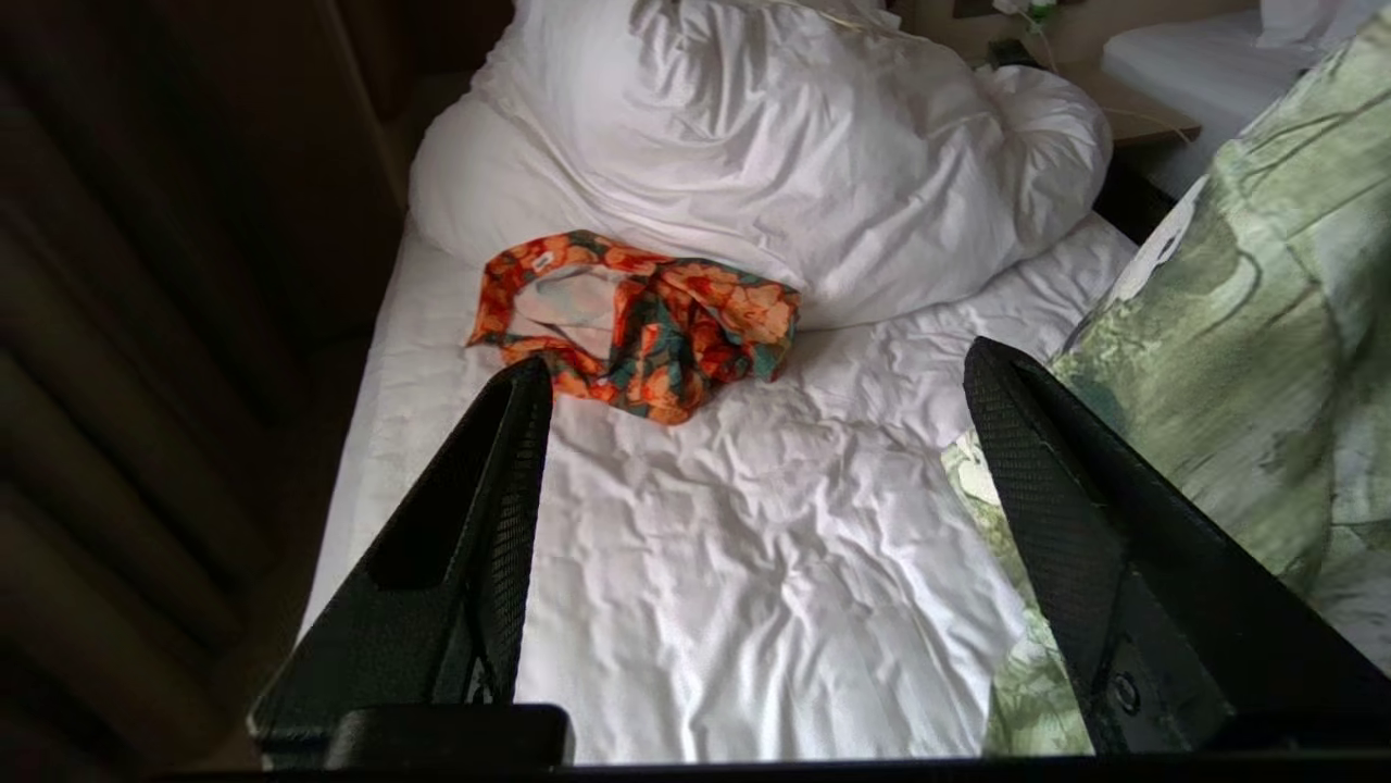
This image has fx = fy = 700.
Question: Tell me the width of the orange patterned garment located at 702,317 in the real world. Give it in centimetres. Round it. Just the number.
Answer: 21

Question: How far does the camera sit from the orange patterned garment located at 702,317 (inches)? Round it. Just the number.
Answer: 34

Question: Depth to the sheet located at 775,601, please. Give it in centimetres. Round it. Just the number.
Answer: 67

